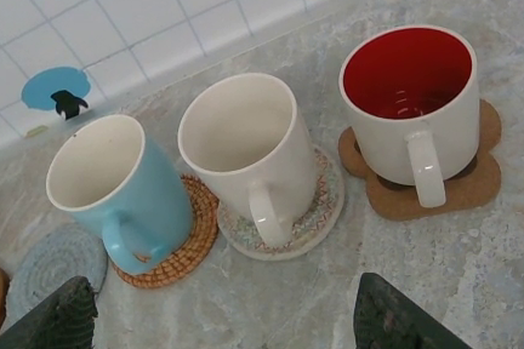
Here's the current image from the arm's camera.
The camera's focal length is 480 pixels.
How much farther forward along the tool axis is the bare blue-grey coaster at (58, 267) than the fingertips?
[1] 17.0 inches
[2] 10.2 inches
[2] 10.2 inches
Measure the sideways offset of the bare blue-grey coaster at (58, 267) from the jaws.
[1] right by 5.8 inches
[2] left by 5.8 inches
[2] left by 5.8 inches
